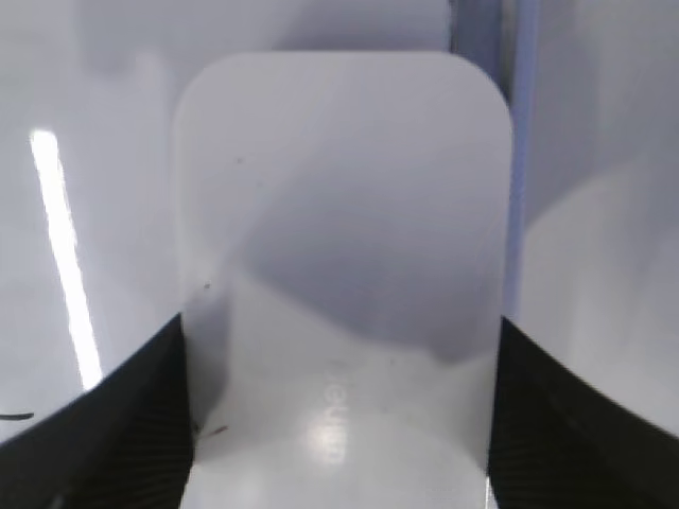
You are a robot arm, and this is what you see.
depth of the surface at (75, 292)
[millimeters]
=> 136 millimeters
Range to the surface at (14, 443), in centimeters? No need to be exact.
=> 7 centimeters
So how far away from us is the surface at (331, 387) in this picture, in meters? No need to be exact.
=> 0.10 meters
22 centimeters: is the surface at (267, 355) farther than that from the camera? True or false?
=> False
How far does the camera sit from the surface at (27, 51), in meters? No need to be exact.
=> 0.12 meters
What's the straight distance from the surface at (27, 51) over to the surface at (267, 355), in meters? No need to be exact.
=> 0.09 meters
